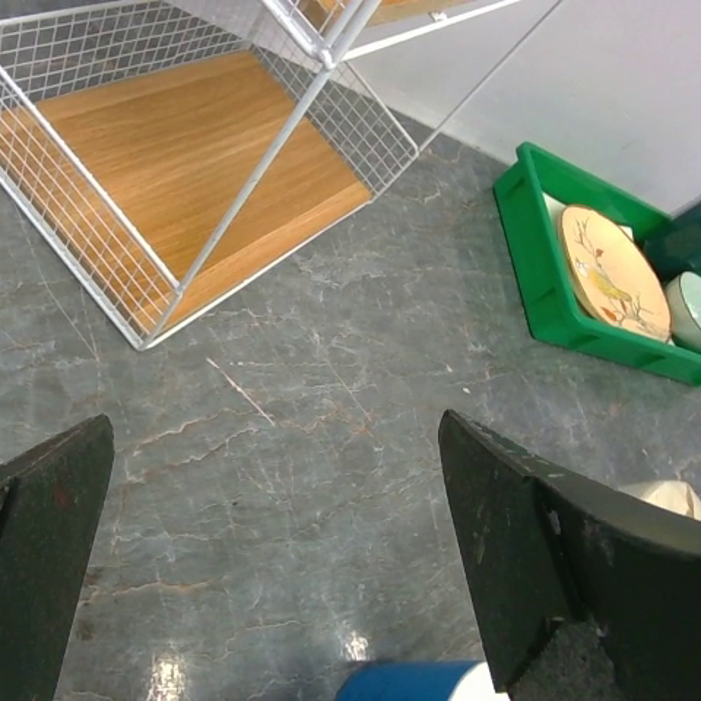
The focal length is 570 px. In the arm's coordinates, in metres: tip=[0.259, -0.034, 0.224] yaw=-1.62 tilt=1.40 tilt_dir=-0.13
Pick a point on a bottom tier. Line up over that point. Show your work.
Bottom tier: pixel (171, 139)
Where the gripper would land: (100, 551)
Offset right in the image ~ 0.005 m
Offset up in the image ~ 0.314 m
Image right, in the arm's axes = (cos(yaw), sin(yaw)) = (cos(-1.62), sin(-1.62)) = (-0.049, -0.999)
Image up, in the arm's axes = (-sin(yaw), cos(yaw)) = (0.999, -0.049)
Move = offset right * image right + offset up * image up = 0.005 * (-0.049, -0.999) + 0.314 * (0.999, -0.049) = (0.313, -0.020) m
Target = tip + move = (0.259, -0.034) + (0.313, -0.020) = (0.572, -0.054) m
Distance to move = sqrt(0.313**2 + (-0.020)**2) = 0.314 m
Lined up before moving (within 0.02 m)? 0.314 >= 0.02, so no
